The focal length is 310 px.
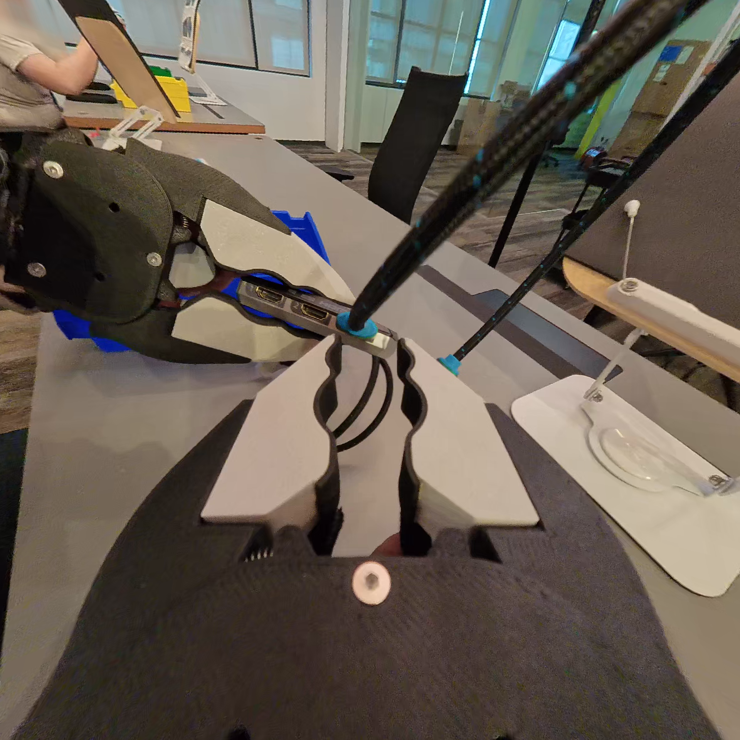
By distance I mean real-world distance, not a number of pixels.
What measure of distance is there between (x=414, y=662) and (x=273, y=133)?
561.4 cm

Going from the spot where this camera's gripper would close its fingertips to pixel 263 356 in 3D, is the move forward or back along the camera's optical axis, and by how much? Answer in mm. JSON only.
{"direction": "forward", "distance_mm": 25}

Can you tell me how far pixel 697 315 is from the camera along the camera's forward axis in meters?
0.227

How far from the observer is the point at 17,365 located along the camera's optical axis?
46.77 inches

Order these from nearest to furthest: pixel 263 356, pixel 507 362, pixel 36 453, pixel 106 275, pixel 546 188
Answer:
pixel 106 275, pixel 263 356, pixel 36 453, pixel 507 362, pixel 546 188

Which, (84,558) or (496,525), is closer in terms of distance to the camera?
(496,525)

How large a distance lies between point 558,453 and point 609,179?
7.264ft

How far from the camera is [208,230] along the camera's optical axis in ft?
0.490

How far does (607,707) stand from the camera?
38 millimetres

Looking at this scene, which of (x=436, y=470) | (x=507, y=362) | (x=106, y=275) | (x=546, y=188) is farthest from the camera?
(x=546, y=188)

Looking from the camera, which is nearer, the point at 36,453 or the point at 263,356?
the point at 263,356

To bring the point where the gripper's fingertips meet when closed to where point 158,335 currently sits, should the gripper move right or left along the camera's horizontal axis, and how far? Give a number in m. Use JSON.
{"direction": "left", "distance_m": 0.107}

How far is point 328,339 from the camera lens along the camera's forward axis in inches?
4.94

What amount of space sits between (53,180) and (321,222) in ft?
2.337

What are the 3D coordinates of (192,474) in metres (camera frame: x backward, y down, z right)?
(-0.072, 0.024, -0.041)

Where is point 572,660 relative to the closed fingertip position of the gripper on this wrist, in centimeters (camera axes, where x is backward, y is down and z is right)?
(11.1, 5.4, 2.7)

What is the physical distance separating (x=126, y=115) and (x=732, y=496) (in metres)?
2.070

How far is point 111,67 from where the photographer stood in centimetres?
104.5

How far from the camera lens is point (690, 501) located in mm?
317

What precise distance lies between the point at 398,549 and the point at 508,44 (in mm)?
7170

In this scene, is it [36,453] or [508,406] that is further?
[508,406]

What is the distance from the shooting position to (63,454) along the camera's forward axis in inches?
11.14

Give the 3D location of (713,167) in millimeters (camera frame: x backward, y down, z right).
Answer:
(-264, -173, 293)

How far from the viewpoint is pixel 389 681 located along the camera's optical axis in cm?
4.0

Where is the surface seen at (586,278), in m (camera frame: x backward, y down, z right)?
(-0.295, -0.087, 0.206)

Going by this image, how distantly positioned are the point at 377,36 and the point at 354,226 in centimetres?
532.2

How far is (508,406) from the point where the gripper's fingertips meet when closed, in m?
0.300
